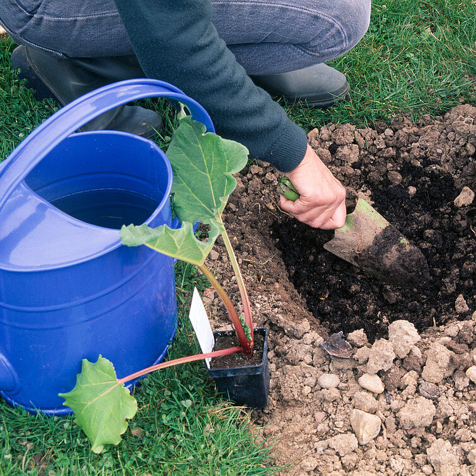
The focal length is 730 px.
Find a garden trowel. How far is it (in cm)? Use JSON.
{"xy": [374, 245], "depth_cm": 115.7}
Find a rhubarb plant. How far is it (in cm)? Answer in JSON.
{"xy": [182, 243], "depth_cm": 78.4}
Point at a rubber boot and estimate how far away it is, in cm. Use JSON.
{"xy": [84, 82], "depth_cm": 118.1}
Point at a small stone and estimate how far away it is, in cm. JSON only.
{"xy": [416, 413], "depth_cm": 92.8}
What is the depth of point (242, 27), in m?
1.100
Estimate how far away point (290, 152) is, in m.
0.987
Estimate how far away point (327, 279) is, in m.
1.168
